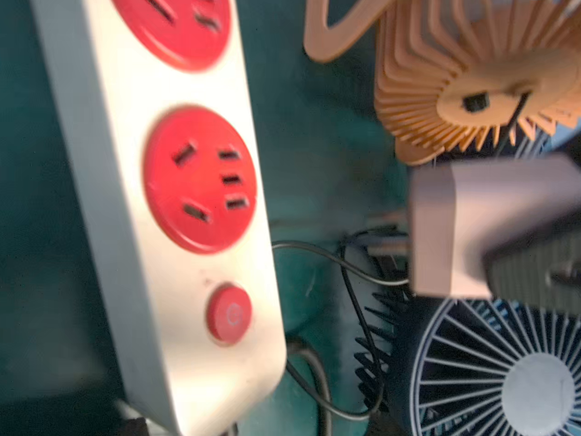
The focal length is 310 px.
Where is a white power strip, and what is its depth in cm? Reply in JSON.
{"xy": [186, 272], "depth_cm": 7.2}
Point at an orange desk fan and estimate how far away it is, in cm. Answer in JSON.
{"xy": [539, 30], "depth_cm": 12.0}
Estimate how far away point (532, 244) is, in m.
0.078
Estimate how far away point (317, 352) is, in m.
0.160
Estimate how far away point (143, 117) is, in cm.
6.6
